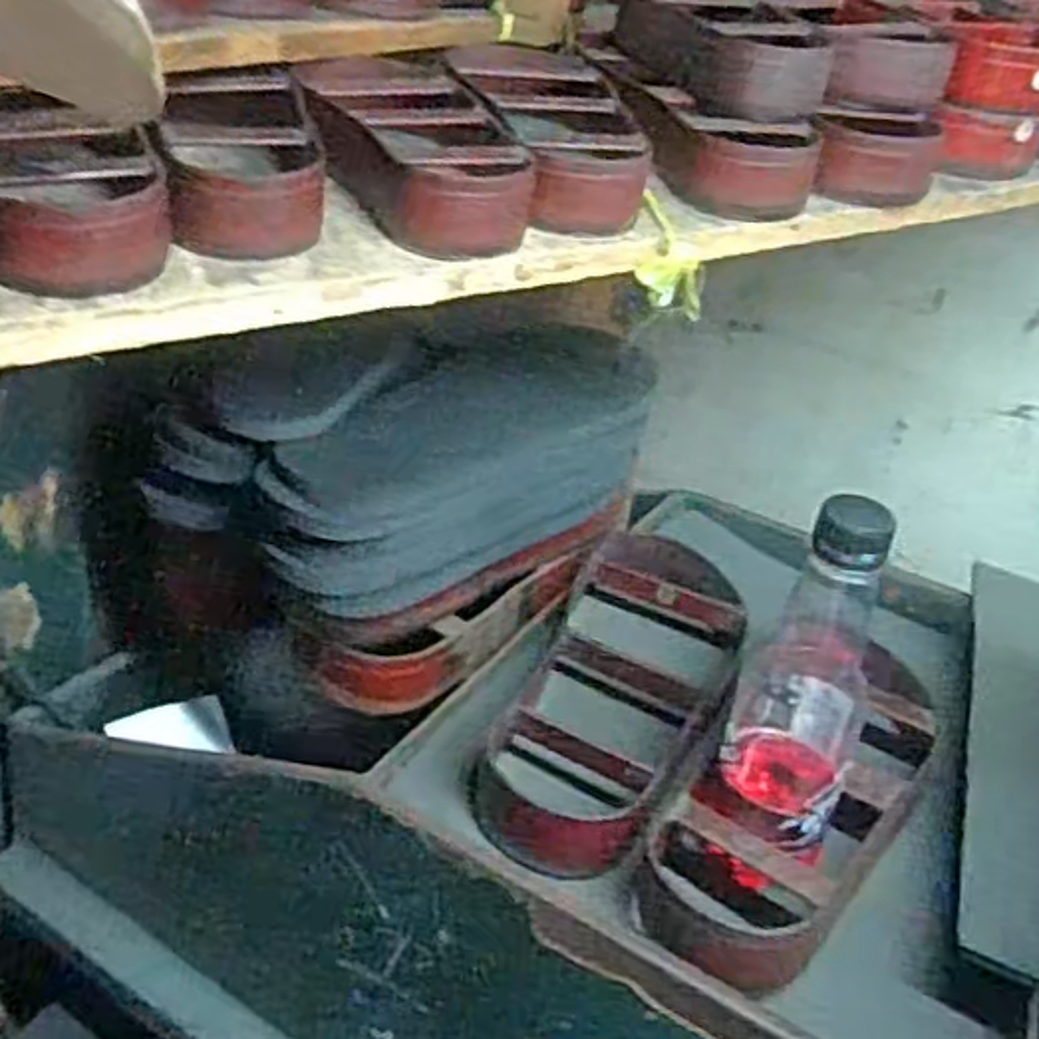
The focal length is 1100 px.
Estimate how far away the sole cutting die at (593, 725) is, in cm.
60.6
